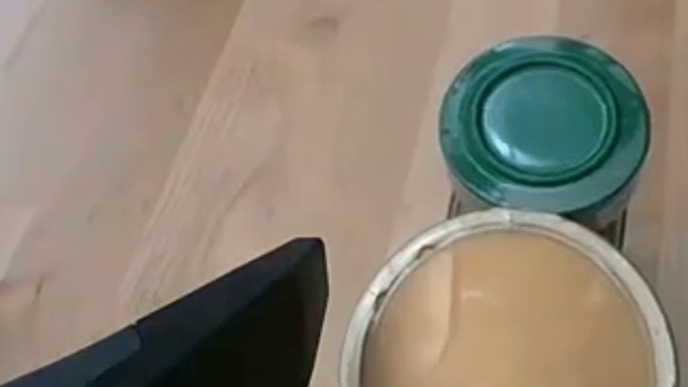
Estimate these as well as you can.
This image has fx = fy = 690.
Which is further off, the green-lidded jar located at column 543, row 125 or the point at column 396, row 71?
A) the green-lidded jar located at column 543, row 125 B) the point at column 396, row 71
B)
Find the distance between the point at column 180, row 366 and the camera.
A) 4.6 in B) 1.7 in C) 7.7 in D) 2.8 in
D)
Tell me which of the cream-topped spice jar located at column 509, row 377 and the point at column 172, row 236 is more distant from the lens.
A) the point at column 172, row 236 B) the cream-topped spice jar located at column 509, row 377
A)
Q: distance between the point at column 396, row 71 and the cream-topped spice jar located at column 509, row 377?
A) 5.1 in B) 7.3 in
B)
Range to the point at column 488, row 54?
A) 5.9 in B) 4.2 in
A)
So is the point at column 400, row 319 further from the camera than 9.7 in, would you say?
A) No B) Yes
A)
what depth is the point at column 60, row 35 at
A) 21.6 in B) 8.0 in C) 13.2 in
C)
